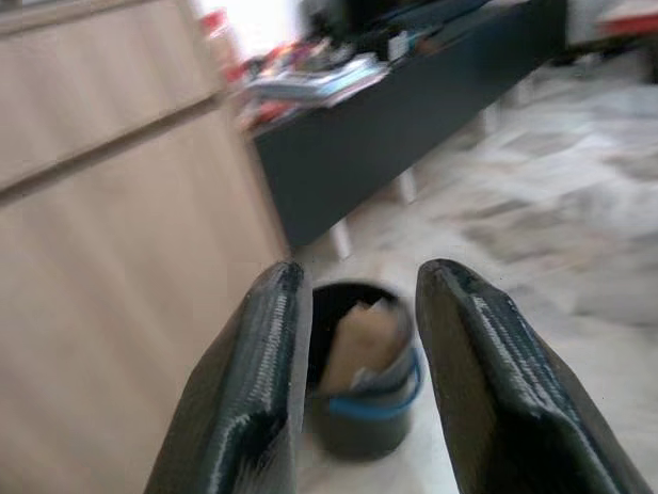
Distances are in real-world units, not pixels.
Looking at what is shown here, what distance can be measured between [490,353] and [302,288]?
3.7 cm

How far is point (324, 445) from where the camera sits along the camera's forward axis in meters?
0.910

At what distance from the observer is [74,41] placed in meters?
0.536

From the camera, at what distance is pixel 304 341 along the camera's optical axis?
0.265ft

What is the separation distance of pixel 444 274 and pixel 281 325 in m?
0.036

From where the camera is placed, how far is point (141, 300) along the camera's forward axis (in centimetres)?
69.3

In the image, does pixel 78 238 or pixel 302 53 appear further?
pixel 302 53

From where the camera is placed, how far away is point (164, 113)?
0.646m

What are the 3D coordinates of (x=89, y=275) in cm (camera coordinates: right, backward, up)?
(-34.8, -62.4, -4.2)

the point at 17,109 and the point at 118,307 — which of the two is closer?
the point at 17,109

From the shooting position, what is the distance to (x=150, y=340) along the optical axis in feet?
2.373

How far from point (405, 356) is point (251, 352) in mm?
748

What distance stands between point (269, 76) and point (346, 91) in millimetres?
259

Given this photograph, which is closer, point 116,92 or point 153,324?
point 116,92

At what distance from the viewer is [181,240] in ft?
2.374

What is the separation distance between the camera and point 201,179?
723mm

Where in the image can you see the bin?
[362,384]

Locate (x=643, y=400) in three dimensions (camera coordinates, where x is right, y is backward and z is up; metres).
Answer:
(0.631, -0.852, -0.308)
